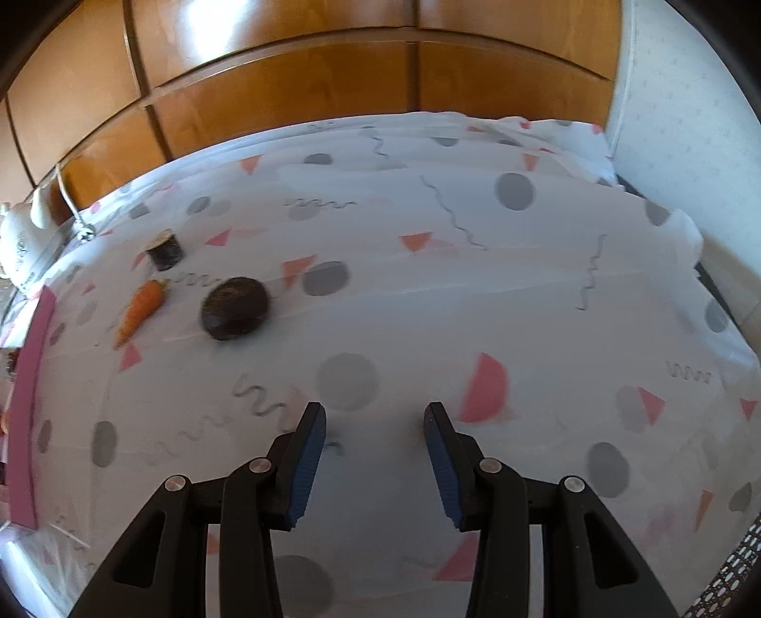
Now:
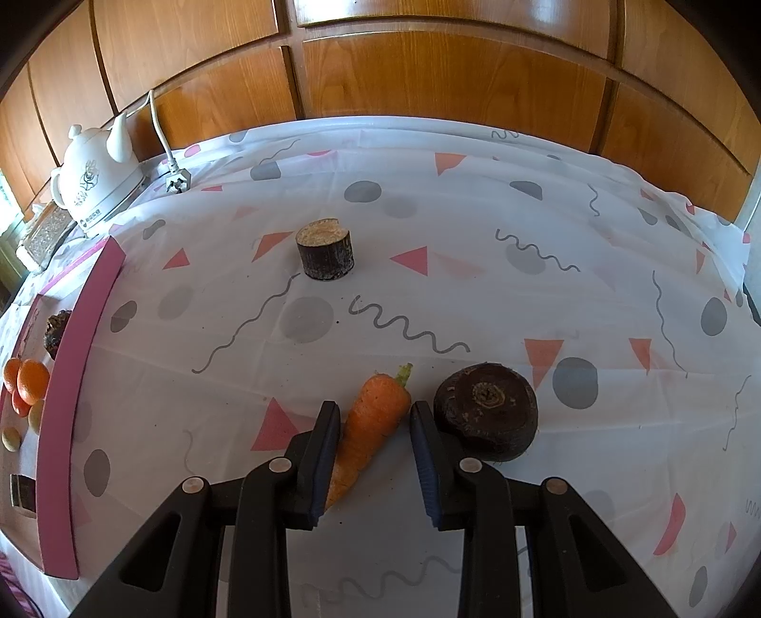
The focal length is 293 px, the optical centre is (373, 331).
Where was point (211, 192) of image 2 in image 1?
[106, 235]
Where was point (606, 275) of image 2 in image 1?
[384, 198]
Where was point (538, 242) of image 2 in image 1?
[320, 196]
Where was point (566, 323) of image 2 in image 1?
[326, 242]
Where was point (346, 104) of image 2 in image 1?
[198, 141]
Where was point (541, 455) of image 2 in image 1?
[281, 333]
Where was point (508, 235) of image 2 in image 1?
[295, 200]
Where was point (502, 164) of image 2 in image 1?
[294, 149]
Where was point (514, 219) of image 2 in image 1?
[303, 186]
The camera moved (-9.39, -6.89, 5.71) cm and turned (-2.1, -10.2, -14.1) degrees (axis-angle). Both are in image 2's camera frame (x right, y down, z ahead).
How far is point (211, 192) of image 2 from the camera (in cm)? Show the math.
Match in image 1: (106, 235)
Lens distortion: too large to triangulate
Depth ≈ 22.6 cm
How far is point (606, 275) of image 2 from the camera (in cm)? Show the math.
Match in image 1: (384, 198)
Lens distortion: too large to triangulate
Depth ≈ 16.1 cm
